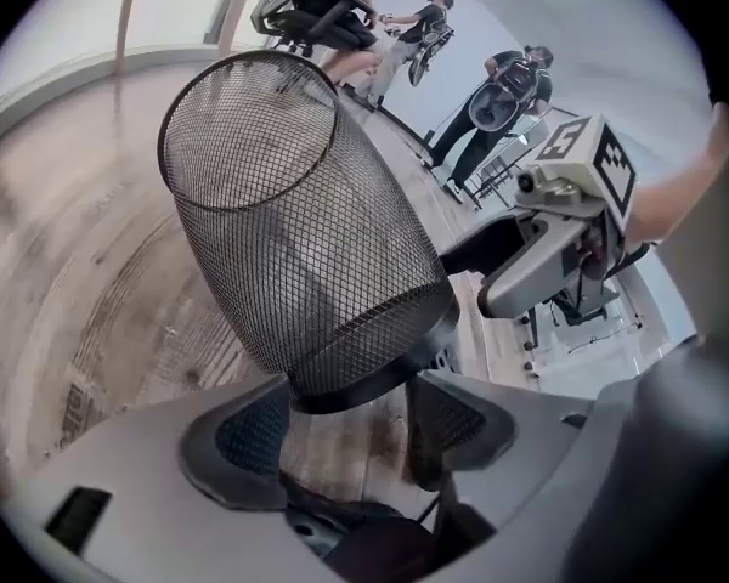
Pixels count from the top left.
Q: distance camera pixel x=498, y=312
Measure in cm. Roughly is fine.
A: 10cm
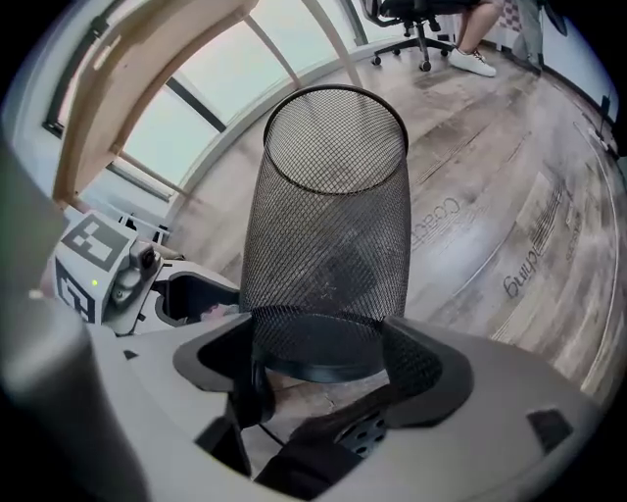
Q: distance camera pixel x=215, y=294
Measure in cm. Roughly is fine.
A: 16cm
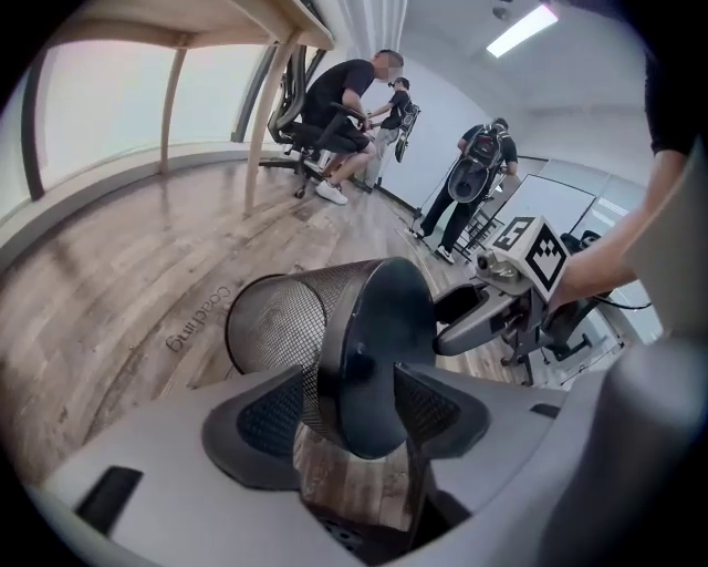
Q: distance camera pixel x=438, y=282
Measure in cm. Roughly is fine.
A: 116cm
